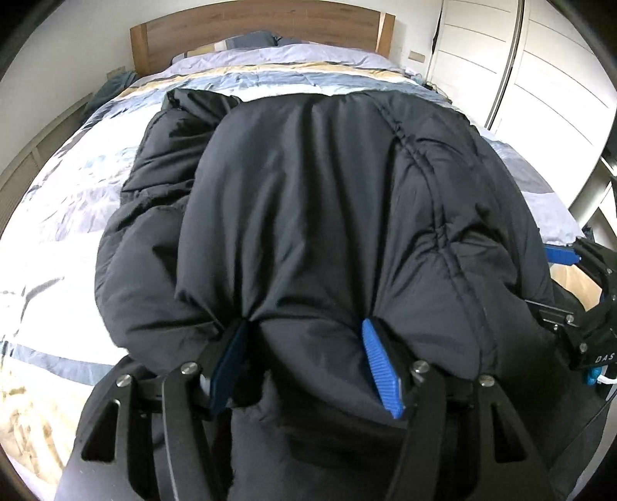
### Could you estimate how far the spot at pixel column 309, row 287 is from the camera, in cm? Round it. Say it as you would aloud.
eleven centimetres

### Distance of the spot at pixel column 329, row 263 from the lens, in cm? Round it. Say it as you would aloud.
eleven centimetres

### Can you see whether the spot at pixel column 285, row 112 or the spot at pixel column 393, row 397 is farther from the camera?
the spot at pixel column 285, row 112

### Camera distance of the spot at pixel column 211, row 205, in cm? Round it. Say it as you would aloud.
twelve centimetres

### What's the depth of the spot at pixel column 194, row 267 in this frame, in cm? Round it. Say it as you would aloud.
eleven centimetres

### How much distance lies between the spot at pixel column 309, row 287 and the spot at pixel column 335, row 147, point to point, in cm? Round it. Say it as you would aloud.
eight centimetres

